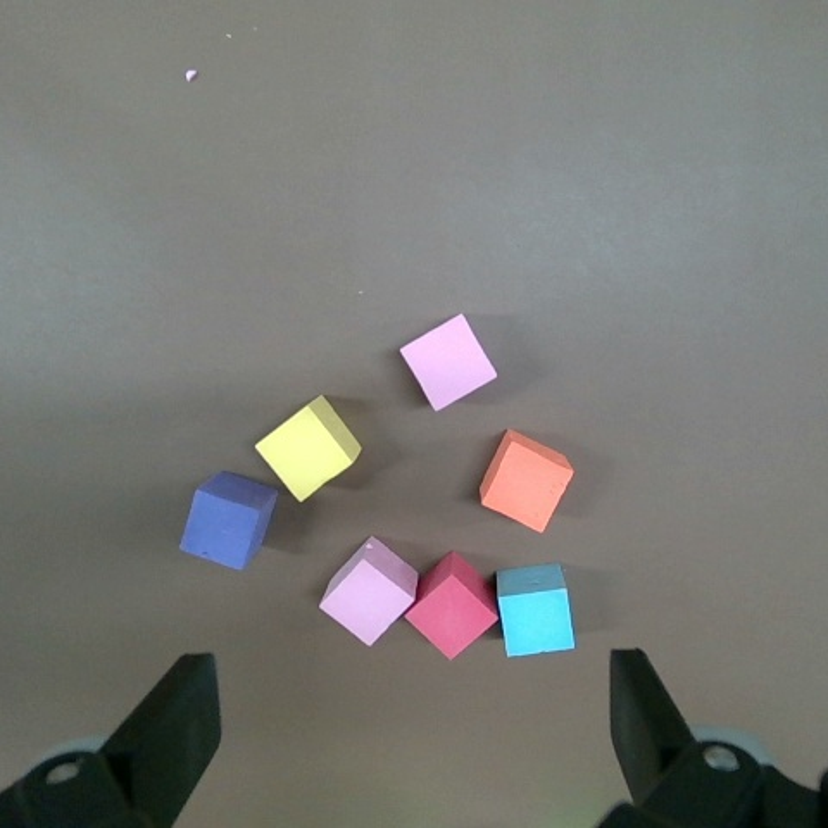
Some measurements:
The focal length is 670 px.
Q1. If someone viewed this photo upside down, would the small blue foam cube at (533,599) look lower than the yellow block at (311,447) to them?
A1. no

Q2. Which piece, left or right, would the orange block at (526,478) land in if the picture were sliced top to bottom at a point between the orange block at (526,478) and the yellow block at (311,447)?
A2. right

Q3. Suppose the image is mirrored top-to-bottom; is the small blue foam cube at (533,599) then positioned lower in it than the purple block at (449,363)?
A3. no

Q4. Put a dot at the midpoint of the small blue foam cube at (533,599) and the yellow block at (311,447): is the small blue foam cube at (533,599) to the dot's right or left?
A4. right

